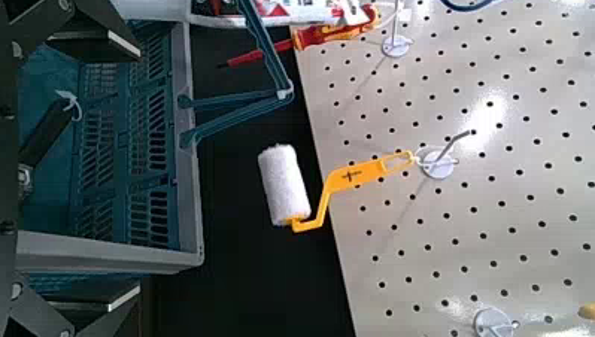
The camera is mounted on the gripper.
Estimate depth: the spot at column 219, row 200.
It's about 43.7 centimeters away.
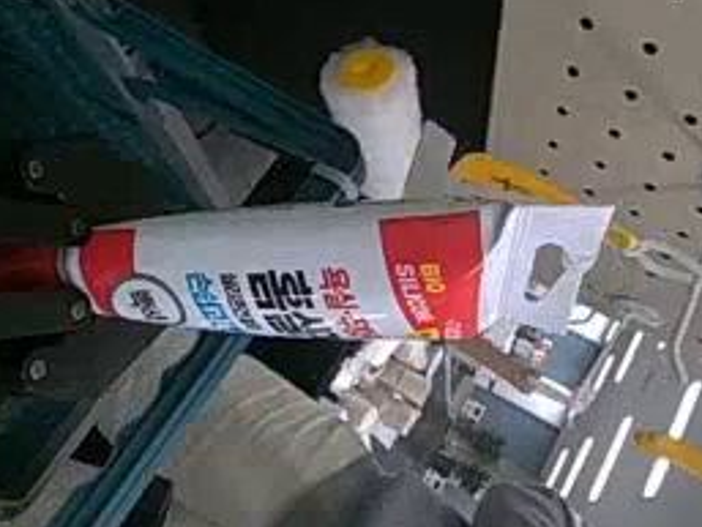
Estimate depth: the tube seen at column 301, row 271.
It's about 9.6 centimeters away.
